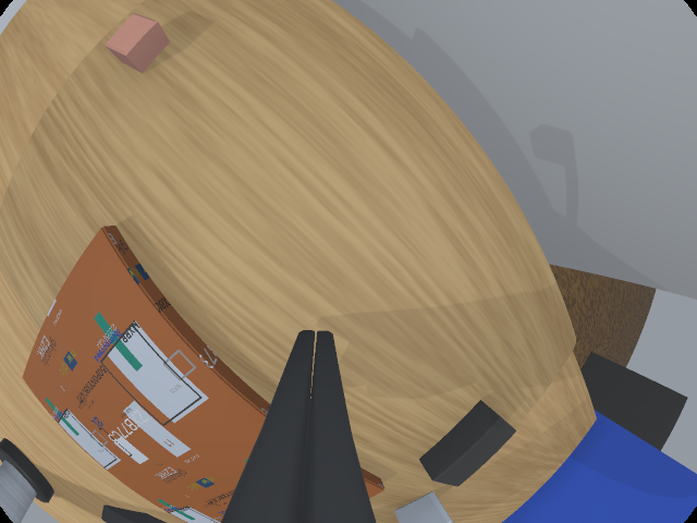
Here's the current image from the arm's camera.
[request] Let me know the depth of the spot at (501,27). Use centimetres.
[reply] The spot at (501,27) sits about 20.7 centimetres away.
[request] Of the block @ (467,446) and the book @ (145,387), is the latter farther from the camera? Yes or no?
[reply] no
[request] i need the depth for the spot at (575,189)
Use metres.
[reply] Looks like 0.336 metres.
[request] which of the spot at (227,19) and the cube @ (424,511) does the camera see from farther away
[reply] The cube @ (424,511) sits farther back.
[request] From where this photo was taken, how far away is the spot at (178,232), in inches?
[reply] Around 3.6 inches.
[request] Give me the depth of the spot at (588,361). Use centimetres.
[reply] Roughly 150.4 centimetres from the viewpoint.
